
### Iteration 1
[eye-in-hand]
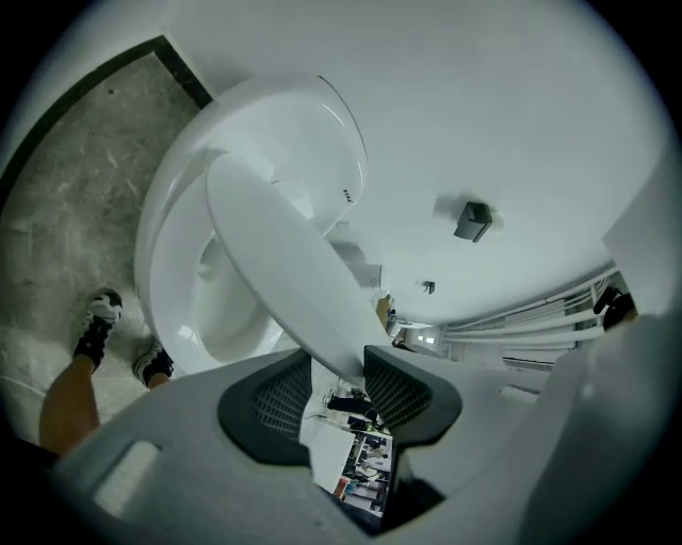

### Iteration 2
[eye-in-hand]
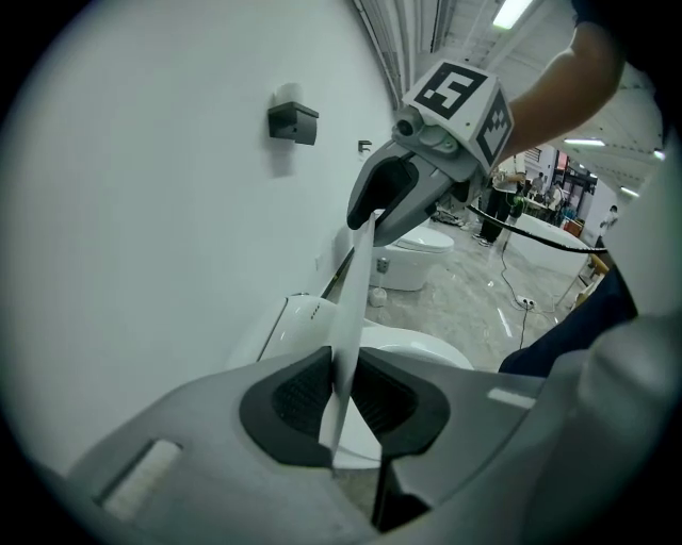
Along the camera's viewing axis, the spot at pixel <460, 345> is 826 mm out.
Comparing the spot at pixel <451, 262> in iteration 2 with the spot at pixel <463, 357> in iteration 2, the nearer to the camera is the spot at pixel <463, 357> in iteration 2.
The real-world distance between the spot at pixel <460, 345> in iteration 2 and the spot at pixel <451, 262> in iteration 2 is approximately 1061 mm.
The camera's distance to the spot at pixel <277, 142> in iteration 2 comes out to 472 mm.
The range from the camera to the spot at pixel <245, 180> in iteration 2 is 406 mm.
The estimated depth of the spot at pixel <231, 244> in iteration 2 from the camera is 414 mm.
